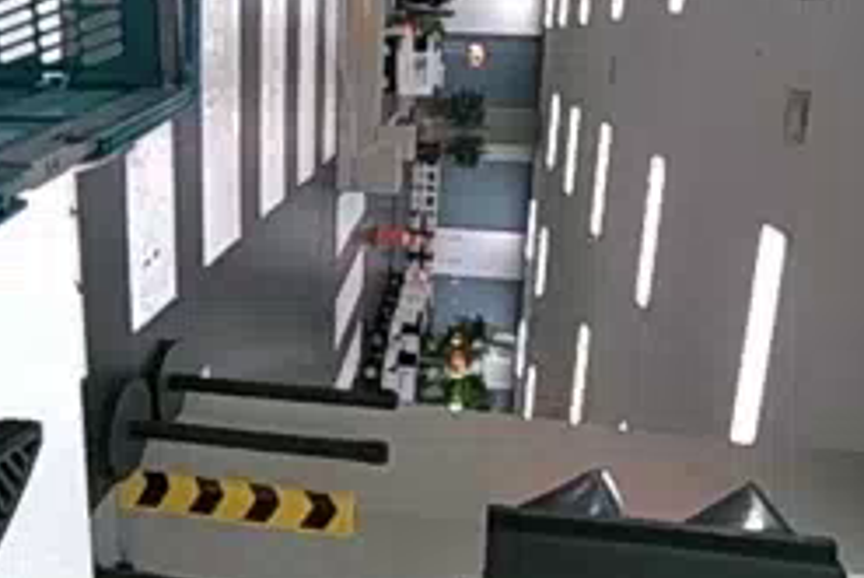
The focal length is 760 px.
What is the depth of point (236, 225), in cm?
370.4
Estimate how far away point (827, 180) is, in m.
3.374
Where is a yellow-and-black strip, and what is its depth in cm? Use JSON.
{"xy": [225, 499], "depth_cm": 245.7}
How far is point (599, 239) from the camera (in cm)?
817.1
